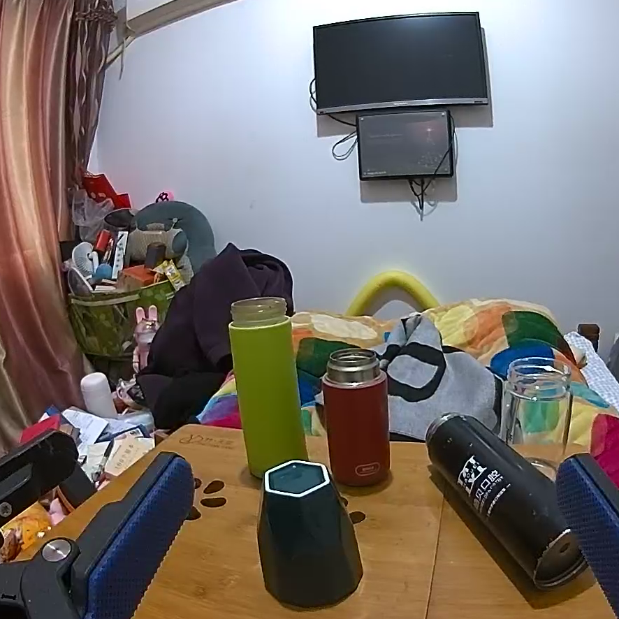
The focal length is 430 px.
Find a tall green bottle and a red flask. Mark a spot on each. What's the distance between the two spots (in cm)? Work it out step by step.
Tall green bottle: at (262, 354), depth ≈ 39.2 cm
Red flask: at (355, 386), depth ≈ 38.1 cm
Offset in the image plane ≈ 9.1 cm
Depth offset = 39.2 − 38.1 = 1.1 cm
Straight-line distance = √(offset in the image plane² + depth offset²) = √(9.1² + 1.1²) = 9.2 cm
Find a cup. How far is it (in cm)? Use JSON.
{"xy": [538, 382], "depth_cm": 36.6}
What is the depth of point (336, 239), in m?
1.941
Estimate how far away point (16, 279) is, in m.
1.421
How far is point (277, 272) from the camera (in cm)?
125.9
